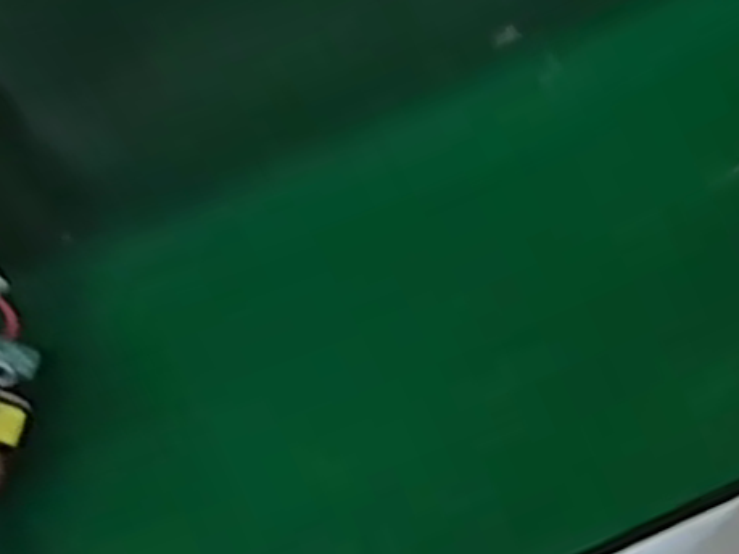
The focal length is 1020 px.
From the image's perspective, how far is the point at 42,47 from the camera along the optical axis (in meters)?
0.614

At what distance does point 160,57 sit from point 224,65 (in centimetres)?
3.8

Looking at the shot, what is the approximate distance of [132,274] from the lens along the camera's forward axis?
0.429m

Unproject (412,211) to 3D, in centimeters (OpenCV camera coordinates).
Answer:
(2.4, -3.0, 51.2)

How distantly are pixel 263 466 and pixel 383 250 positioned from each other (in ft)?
0.408

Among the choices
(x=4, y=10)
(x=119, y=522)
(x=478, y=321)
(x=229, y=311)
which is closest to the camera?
(x=119, y=522)

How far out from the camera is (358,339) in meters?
0.479

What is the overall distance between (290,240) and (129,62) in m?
0.213

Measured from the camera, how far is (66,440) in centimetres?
37.2

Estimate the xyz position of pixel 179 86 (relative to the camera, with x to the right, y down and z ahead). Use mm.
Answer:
(-100, -105, 658)

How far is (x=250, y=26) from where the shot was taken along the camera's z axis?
2.262ft

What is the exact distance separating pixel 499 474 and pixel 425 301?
0.294ft

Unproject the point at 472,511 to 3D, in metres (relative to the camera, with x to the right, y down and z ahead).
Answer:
(0.047, 0.109, 0.472)

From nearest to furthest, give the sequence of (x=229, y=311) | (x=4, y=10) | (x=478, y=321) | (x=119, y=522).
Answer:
(x=119, y=522) → (x=229, y=311) → (x=478, y=321) → (x=4, y=10)

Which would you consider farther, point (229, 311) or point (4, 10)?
point (4, 10)

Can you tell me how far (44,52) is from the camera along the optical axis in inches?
24.20

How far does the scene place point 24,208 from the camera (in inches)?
22.56

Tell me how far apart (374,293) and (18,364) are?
206mm

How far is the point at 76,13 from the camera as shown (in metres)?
0.631

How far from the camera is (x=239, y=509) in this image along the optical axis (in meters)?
0.411

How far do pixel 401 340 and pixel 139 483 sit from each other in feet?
0.479

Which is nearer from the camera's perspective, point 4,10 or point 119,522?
point 119,522

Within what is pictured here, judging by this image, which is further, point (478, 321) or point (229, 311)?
point (478, 321)
